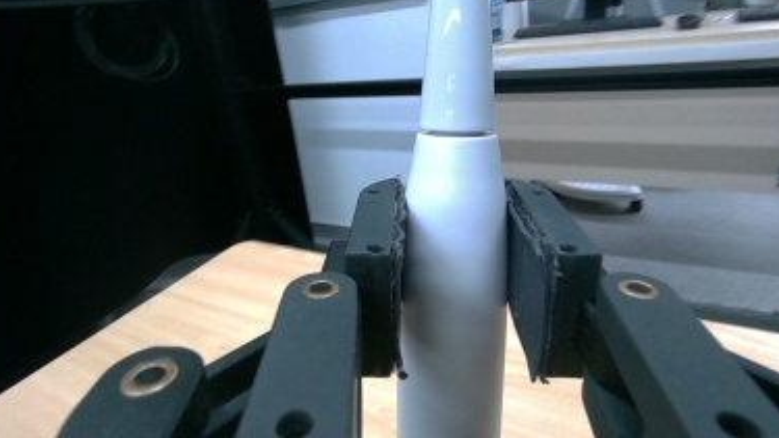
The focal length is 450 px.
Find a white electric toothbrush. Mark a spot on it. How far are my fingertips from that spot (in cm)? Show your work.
Where the fingertips would meet: pixel (448, 214), depth ≈ 11.2 cm
White electric toothbrush: pixel (453, 275), depth ≈ 9.1 cm
Ahead = object depth - fingertip depth = 9.1 - 11.2 = -2.1 cm
Right of the fingertips ≈ 0.0 cm
Down from the fingertips ≈ 1.1 cm
Total distance = √(ahead² + right² + down²) = √((-2.1)² + 0.0² + 1.1²) = 2.4 cm
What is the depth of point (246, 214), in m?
1.566
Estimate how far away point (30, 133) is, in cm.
107.4
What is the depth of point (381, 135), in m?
1.570
